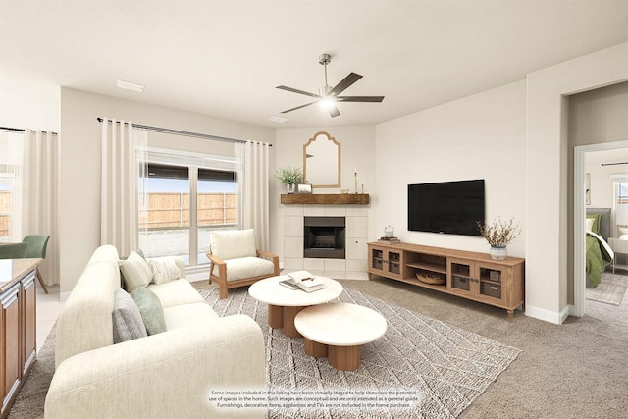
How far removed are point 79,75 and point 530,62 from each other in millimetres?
4720

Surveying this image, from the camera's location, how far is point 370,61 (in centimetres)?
278

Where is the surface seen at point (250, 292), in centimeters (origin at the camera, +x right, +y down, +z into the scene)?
(-58, 77, 260)

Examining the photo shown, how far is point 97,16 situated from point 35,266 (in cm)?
190

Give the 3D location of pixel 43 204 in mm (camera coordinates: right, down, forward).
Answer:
(-3815, -69, 3982)

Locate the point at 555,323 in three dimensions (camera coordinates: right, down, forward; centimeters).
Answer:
(245, 115, 286)

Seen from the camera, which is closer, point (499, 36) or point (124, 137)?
point (499, 36)

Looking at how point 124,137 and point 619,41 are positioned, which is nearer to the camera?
point 619,41

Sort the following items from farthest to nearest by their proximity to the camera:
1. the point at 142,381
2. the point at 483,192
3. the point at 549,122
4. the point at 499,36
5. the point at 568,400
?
the point at 483,192
the point at 549,122
the point at 499,36
the point at 568,400
the point at 142,381

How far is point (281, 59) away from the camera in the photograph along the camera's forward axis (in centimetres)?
274

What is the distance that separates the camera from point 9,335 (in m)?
1.63

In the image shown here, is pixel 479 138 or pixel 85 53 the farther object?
pixel 479 138

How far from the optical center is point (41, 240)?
3633mm

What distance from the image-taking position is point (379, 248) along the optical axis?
436cm

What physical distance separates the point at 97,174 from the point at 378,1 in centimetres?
380

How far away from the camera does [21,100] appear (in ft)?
12.7

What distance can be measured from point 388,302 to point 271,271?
162cm

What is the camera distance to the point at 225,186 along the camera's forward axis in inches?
191

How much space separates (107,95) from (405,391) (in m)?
4.63

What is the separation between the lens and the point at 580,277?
3008 millimetres

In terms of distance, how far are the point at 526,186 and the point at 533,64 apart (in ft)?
4.14

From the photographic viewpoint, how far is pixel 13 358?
67.1 inches

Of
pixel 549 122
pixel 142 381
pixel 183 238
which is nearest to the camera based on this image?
pixel 142 381
